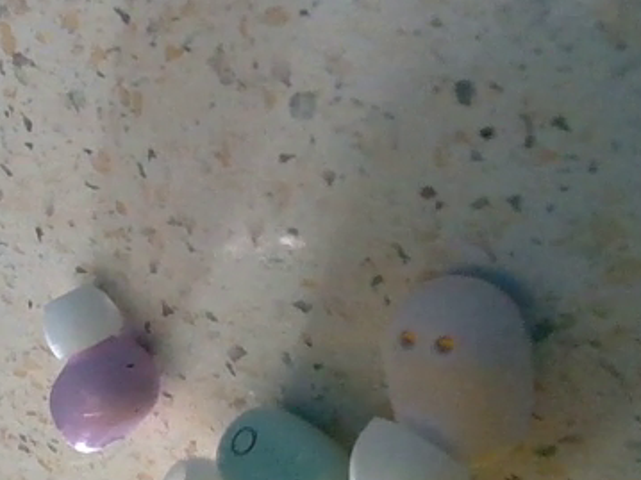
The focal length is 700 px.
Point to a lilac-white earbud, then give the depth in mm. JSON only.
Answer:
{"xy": [459, 363], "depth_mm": 75}

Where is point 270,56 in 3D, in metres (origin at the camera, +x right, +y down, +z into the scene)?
(-0.006, -0.020, 0.078)

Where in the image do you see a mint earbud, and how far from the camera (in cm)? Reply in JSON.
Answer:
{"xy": [283, 477], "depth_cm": 8.7}

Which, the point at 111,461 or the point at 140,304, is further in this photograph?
the point at 111,461

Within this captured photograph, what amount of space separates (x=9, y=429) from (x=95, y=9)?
0.321ft

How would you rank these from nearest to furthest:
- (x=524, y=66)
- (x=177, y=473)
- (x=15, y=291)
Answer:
1. (x=524, y=66)
2. (x=177, y=473)
3. (x=15, y=291)

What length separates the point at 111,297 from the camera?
10.8 cm

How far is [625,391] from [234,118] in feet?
0.18

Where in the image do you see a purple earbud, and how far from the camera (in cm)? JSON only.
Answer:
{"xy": [102, 384], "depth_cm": 10.0}

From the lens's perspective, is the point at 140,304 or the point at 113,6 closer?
the point at 113,6

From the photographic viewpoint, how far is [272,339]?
98mm

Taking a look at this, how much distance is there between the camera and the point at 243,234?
9.1 cm

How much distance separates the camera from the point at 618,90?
6.6 cm

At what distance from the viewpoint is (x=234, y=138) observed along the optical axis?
3.35 inches

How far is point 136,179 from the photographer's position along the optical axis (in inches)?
3.72

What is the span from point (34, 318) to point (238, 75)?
0.215ft

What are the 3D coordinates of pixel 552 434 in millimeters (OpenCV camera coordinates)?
(28, 23, 86)

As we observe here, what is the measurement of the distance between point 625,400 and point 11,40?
0.09 meters

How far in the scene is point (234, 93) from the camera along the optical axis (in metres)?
0.08

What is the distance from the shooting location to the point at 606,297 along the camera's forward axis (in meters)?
0.07
